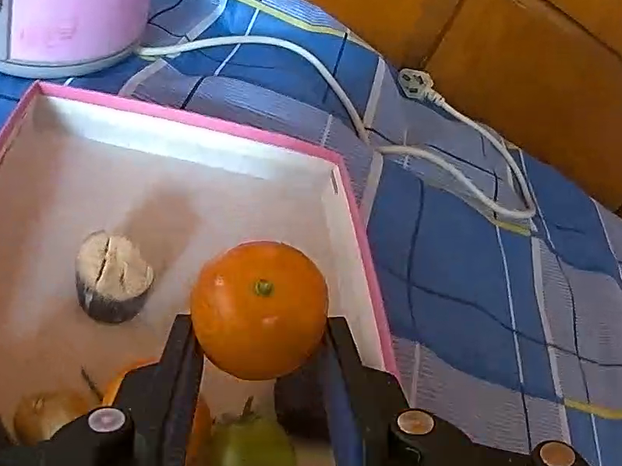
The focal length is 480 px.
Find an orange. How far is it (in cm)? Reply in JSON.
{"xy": [260, 309], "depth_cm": 9.8}
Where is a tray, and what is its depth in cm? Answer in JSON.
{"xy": [185, 125], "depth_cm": 26.6}
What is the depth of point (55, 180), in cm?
23.4
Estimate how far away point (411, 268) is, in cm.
29.1
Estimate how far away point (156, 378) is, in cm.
9.3
